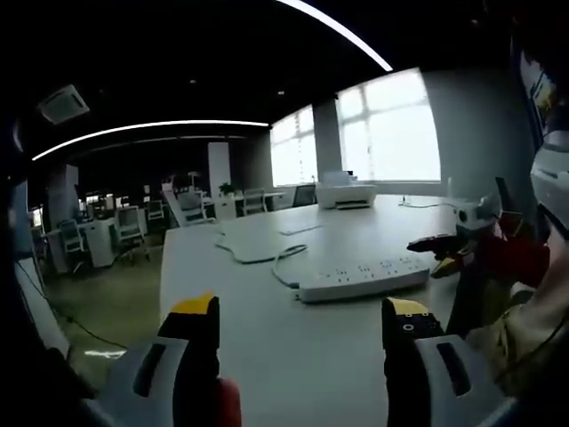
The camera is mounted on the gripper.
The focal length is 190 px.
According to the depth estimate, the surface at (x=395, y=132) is 2.46 m from the camera.
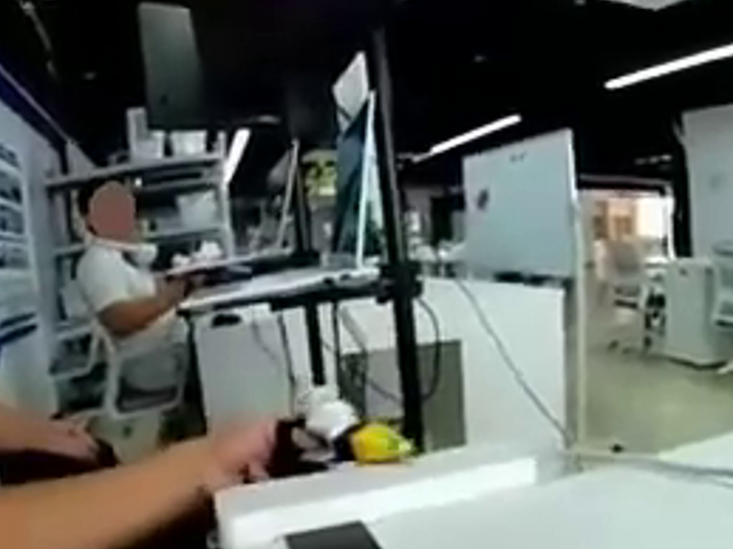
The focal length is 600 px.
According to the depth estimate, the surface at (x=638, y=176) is 5.25 m from the camera.
